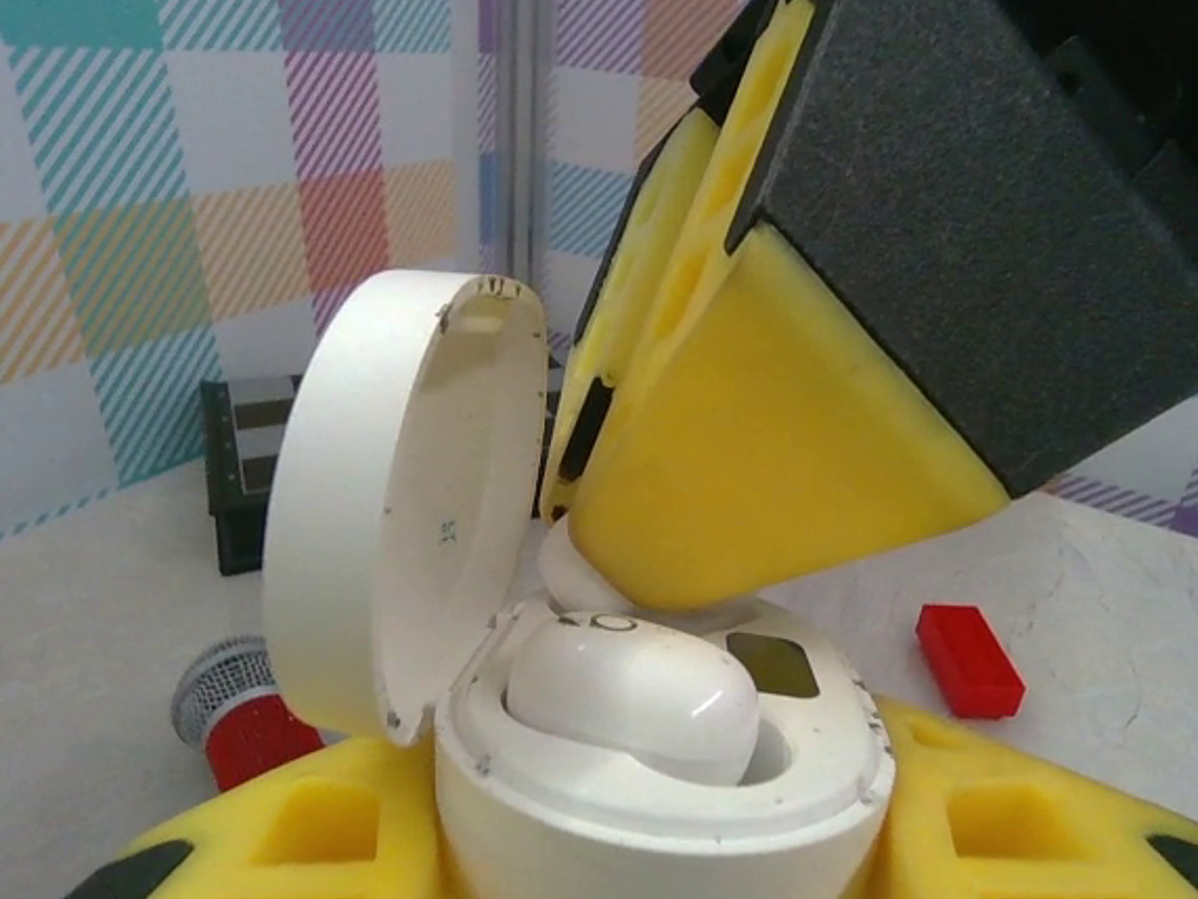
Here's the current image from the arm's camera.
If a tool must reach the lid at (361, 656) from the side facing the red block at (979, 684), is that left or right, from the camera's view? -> Right.
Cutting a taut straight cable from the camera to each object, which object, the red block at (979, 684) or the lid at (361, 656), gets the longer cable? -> The red block.
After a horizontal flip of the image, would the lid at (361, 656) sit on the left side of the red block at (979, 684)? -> No.
